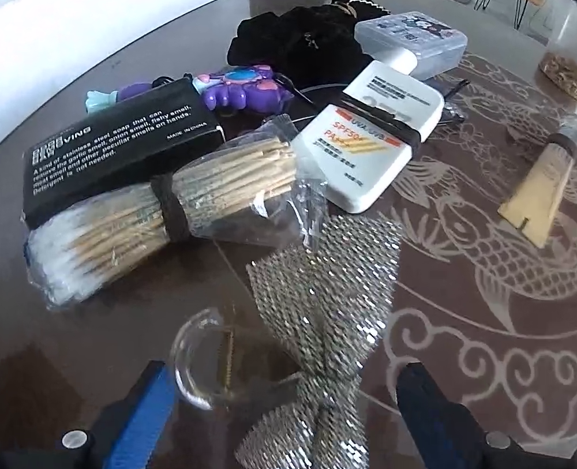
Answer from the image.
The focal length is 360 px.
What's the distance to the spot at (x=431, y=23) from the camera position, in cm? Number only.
24.5
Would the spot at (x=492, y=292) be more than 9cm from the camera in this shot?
yes
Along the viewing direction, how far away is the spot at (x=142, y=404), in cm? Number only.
8.2
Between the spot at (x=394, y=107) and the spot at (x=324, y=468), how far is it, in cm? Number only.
16.3
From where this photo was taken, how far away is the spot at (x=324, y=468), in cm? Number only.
9.0
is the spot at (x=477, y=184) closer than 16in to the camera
yes
